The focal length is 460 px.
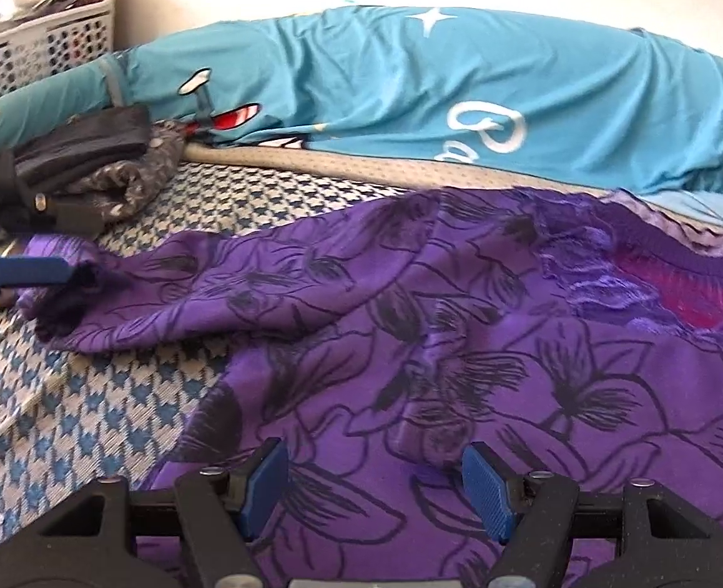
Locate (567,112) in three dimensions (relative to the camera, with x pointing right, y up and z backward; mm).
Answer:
(180, 165, -362)

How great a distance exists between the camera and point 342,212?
343mm

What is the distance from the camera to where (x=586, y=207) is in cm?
30.4

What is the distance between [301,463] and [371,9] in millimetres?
460

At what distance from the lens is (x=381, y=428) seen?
0.696ft

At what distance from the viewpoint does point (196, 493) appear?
81 mm

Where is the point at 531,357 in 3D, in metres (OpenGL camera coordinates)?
(0.085, -0.031, -0.221)

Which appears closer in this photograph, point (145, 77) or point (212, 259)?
point (212, 259)

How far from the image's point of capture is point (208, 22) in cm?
61.8

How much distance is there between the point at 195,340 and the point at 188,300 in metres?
0.031

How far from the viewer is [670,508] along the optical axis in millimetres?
67

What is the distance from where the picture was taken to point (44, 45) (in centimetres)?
55.5

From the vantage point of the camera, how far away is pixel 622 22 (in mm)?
364

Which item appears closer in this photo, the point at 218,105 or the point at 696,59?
the point at 696,59

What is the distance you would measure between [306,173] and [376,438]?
340 mm

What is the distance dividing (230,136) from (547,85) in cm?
36.9

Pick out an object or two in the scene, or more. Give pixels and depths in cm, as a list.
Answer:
- bed [28,420]: 22.1 cm
- teal sheet [465,89]: 40.3 cm

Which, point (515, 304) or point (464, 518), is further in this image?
point (515, 304)
